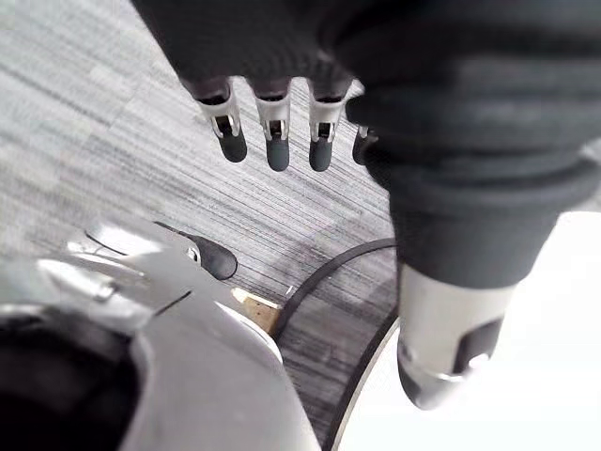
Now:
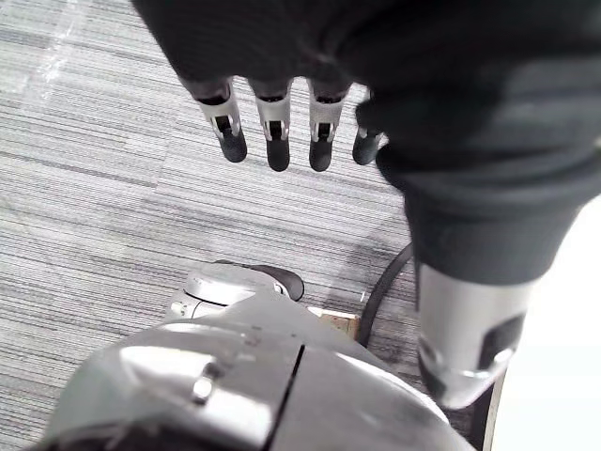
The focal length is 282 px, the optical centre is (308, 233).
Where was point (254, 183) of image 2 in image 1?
[214, 155]
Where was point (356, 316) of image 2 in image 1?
[278, 306]
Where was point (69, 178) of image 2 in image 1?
[17, 88]
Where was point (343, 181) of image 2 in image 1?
[301, 180]
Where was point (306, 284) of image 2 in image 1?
[240, 265]
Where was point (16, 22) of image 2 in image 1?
out of view
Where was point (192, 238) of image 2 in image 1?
[135, 190]
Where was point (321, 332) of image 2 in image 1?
[209, 292]
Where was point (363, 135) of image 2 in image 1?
on the gripper
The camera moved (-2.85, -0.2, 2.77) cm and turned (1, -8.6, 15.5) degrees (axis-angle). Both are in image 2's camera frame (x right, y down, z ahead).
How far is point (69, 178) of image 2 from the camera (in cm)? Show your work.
Match in image 1: (17, 88)
Lens distortion: too large to triangulate
Depth by eye ~ 63.0 cm
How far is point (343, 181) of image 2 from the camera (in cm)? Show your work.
Match in image 1: (301, 180)
Lens distortion: small
Corrected for the turn = (301, 180) rotated by (-1, 8.6, -15.5) degrees = (330, 183)
Disparity in x = 330 - 343 = -13 px
Pixels from centre = 330 - 308 = 22 px
Depth = (focal length * move right - pixels from centre * move ahead) / disparity = (282 * (-2.85) - 22 * 2.77) / (-13) = (-803.7 - 60.94) / (-13) = -864.64 / (-13) = 66.5 cm
